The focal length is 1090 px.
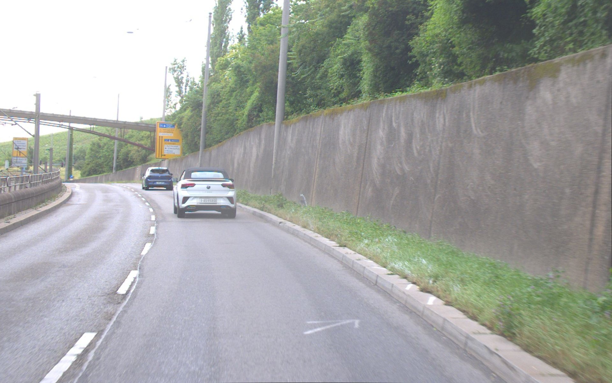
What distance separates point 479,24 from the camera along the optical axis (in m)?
19.6

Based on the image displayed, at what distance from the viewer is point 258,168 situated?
51506mm

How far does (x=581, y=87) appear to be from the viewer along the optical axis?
11.8 meters

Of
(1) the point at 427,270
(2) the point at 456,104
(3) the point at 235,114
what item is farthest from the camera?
(3) the point at 235,114

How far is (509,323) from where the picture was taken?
29.2 ft

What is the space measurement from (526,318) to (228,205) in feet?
76.8

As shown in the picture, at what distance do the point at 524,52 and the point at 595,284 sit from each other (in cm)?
832

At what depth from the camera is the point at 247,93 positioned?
6826cm

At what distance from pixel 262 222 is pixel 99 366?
850 inches

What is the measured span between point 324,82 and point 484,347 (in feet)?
104

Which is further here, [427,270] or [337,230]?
[337,230]

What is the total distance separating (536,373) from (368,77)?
92.2 feet

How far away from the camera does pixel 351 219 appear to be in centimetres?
2529

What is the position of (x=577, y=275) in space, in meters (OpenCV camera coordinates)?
(2.80, 0.90, 11.19)

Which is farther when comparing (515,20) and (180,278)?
(515,20)

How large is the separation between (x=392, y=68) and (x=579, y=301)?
22018 millimetres

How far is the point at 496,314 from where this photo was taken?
963 centimetres

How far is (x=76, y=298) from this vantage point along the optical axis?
41.0 ft

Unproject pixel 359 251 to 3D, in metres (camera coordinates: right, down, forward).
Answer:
(0.93, 1.06, 18.37)

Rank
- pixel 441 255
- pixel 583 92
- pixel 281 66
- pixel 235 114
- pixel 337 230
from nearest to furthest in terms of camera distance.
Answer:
pixel 583 92
pixel 441 255
pixel 337 230
pixel 281 66
pixel 235 114

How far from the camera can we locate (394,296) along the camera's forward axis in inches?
519

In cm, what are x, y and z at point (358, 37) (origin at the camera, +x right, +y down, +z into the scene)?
(174, -473, 3479)

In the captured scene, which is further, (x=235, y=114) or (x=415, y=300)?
(x=235, y=114)
